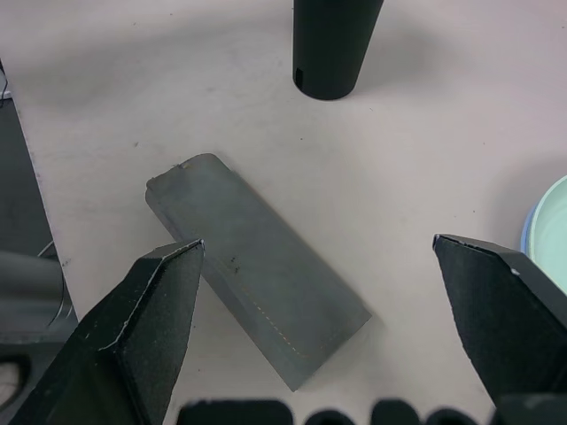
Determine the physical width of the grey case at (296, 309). around 56 mm
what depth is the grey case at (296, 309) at around 179 mm
